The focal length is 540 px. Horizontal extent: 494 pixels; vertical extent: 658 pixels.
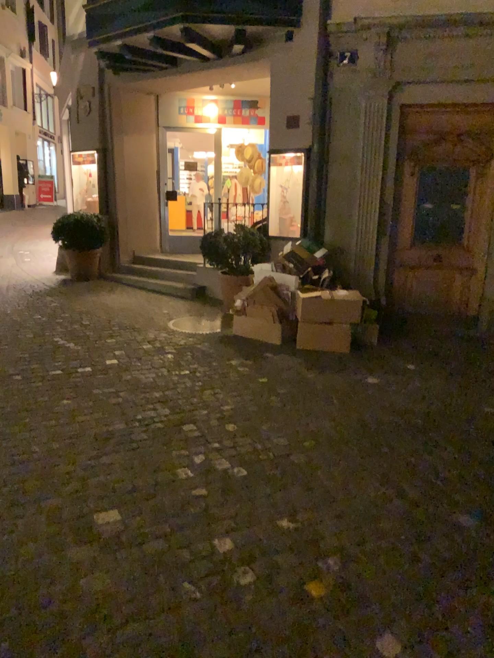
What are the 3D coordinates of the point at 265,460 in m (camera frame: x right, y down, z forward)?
(0.11, 0.77, 3.03)

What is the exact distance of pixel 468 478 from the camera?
2.98 metres

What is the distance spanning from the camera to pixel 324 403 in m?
3.93

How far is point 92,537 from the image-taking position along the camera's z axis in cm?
226

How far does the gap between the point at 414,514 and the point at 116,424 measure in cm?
181

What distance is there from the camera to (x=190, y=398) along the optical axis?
387 cm

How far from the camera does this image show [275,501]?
2609 mm

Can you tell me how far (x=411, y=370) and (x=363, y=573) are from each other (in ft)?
9.19

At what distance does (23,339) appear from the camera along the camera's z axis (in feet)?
16.2

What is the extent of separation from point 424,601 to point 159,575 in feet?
3.20

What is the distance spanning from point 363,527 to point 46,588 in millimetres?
1336

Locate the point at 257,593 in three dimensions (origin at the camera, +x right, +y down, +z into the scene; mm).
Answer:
(41, 986, 1972)

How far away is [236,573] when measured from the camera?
2.08m

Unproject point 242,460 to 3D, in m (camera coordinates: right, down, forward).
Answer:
(-0.02, 0.77, 3.01)

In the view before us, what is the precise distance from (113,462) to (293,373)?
2039 millimetres

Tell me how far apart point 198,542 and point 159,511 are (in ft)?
0.98

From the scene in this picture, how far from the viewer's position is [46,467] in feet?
9.25

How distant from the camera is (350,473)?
2949 millimetres
